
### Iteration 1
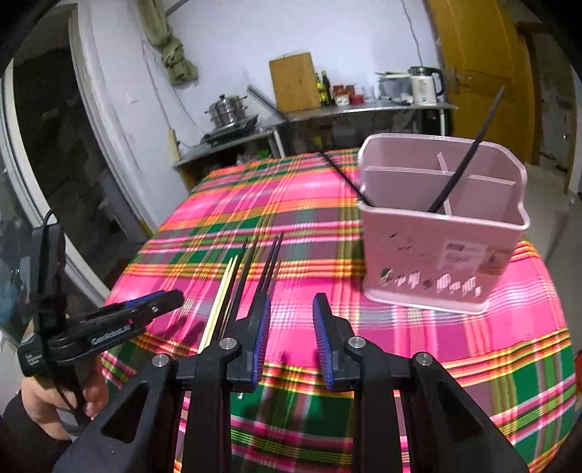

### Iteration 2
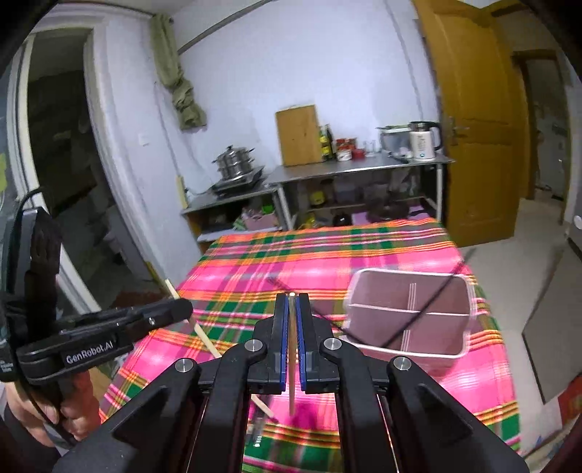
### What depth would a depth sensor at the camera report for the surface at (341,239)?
23.8 inches.

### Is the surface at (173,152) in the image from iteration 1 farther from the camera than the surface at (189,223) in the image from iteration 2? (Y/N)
N.

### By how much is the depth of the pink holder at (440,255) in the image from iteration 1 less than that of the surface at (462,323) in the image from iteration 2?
1.5 inches.

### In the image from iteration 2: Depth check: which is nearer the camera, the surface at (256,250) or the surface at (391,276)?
The surface at (391,276).

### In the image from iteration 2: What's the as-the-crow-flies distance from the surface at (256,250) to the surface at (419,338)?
20.8 inches.

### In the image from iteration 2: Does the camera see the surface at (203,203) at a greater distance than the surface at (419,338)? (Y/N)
Y.

